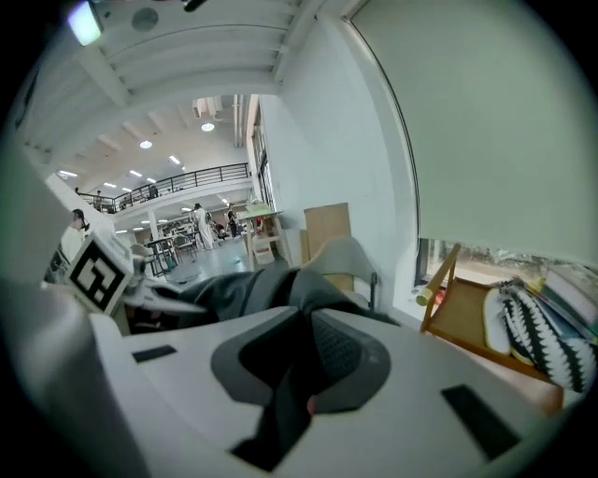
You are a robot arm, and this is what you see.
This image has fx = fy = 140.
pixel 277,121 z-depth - 1.67m
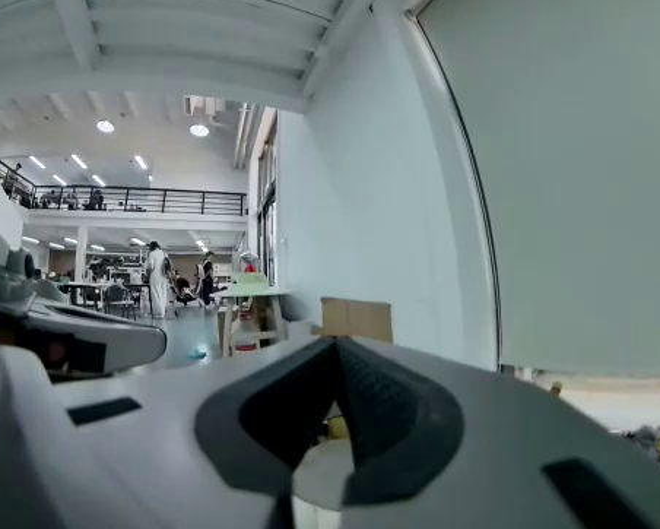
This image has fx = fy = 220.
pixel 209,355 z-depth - 2.26m
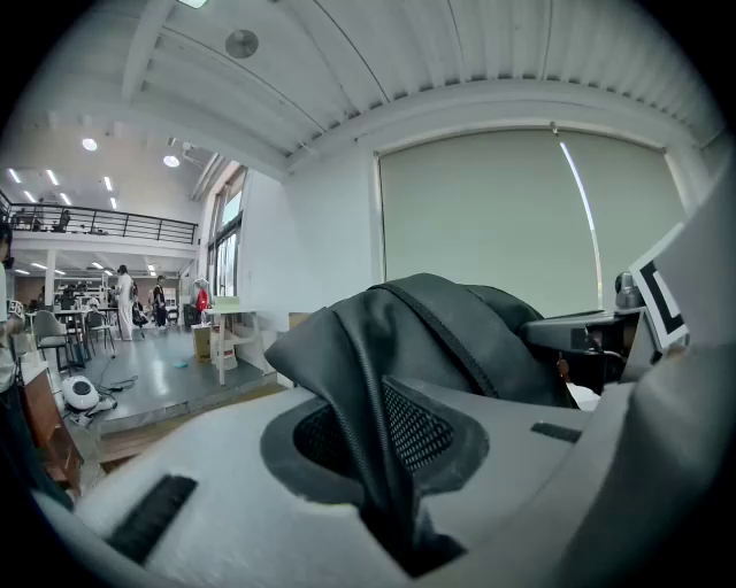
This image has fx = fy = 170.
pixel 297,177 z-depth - 1.78m
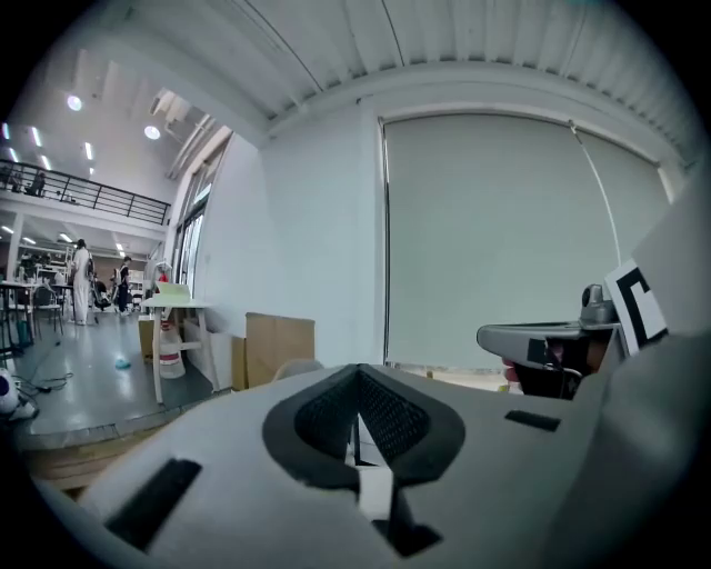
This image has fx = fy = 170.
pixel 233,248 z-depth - 1.37m
